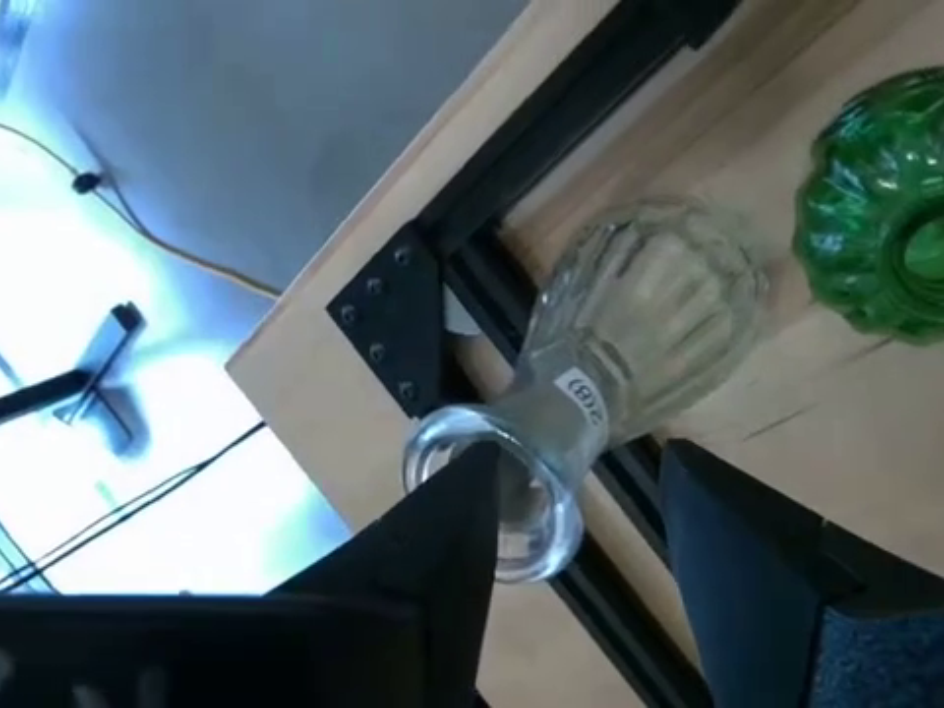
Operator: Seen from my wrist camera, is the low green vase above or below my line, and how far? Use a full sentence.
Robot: In the wrist view, the vertical jog that puts the tool tip in line with the low green vase is 4.2 centimeters up.
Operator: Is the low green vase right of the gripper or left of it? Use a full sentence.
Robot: From the hand's current position, the low green vase is to the right.
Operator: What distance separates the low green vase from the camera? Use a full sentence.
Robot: From the viewpoint of this photo, the low green vase is 13.2 centimeters away.
